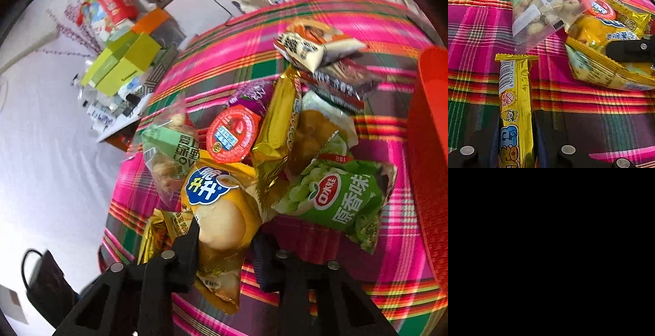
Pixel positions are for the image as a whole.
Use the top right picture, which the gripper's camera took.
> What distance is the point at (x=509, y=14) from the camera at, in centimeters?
The camera is 20.6 cm from the point at (x=509, y=14).
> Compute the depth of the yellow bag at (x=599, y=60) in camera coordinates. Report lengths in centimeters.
The camera is 14.6 cm from the yellow bag at (x=599, y=60).
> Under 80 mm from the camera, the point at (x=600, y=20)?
No
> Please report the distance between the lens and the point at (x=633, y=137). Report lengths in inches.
6.1 in or so.
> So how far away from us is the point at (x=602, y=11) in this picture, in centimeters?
About 19.9 cm from the camera.
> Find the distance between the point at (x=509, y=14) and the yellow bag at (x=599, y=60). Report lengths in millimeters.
About 127 mm apart.
